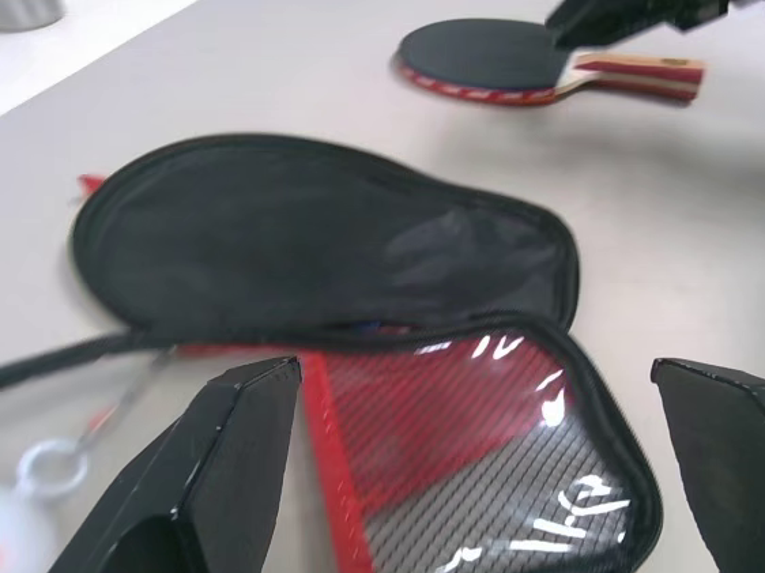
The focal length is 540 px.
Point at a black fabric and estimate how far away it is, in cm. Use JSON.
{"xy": [255, 232], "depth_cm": 29.0}
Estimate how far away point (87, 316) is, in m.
0.252
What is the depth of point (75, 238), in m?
0.280
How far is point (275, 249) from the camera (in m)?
0.279
